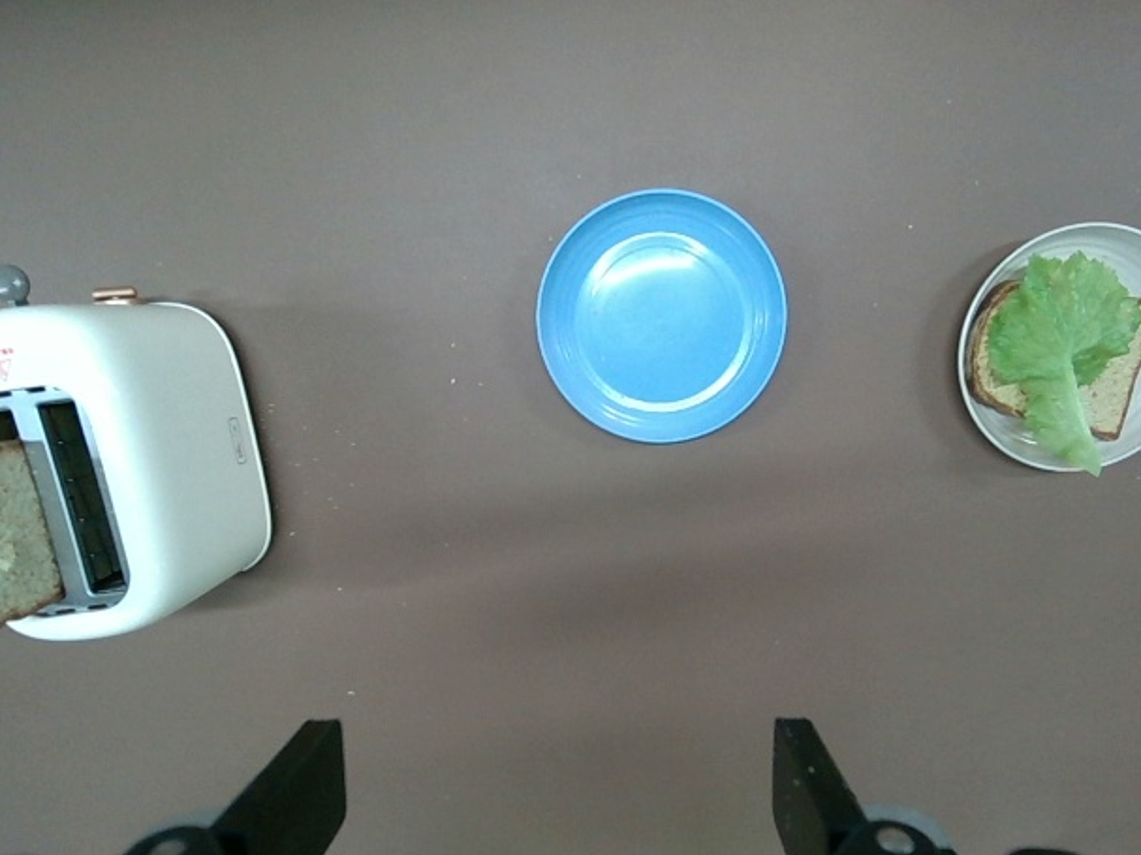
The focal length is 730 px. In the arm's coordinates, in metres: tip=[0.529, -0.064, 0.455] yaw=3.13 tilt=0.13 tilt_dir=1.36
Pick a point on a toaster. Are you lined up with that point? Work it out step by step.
Toaster: pixel (123, 395)
Where the gripper would land: (609, 417)
Error right in the picture ~ -0.308 m
Error up in the picture ~ 0.041 m
Picture right, in the arm's axes = (cos(yaw), sin(yaw)) = (cos(3.13), sin(3.13)) = (-1.000, 0.012)
Picture up, in the arm's axes = (-sin(yaw), cos(yaw)) = (-0.012, -1.000)
Move = error right * picture right + error up * picture up = -0.308 * (-1.000, 0.012) + 0.041 * (-0.012, -1.000) = (0.308, -0.045) m
New position = tip + move = (0.529, -0.064) + (0.308, -0.045) = (0.837, -0.109) m
Length of the move = sqrt(0.308**2 + (-0.045)**2) = 0.311 m
Lined up (within 0.02 m)? 0.311 >= 0.02, so no
